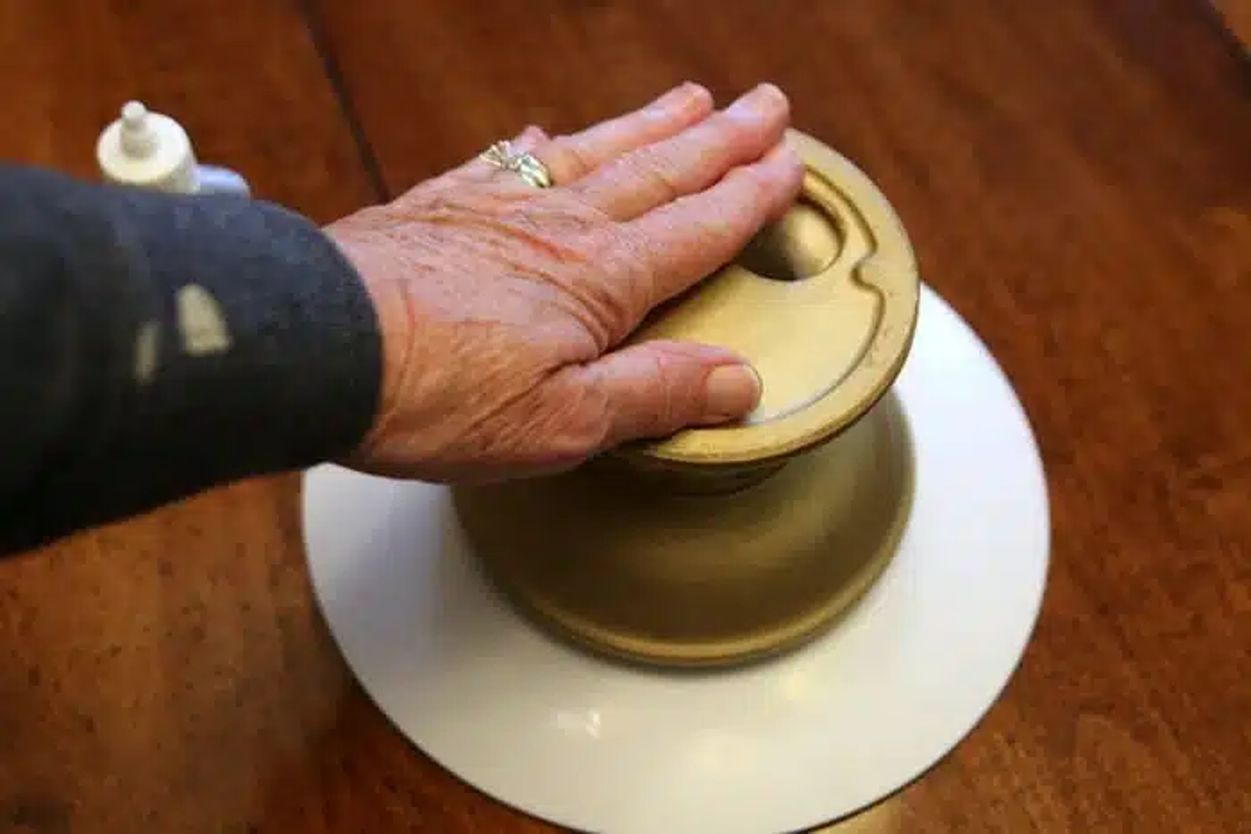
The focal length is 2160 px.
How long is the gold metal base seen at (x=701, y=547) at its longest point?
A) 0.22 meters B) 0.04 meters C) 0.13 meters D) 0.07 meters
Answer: C)
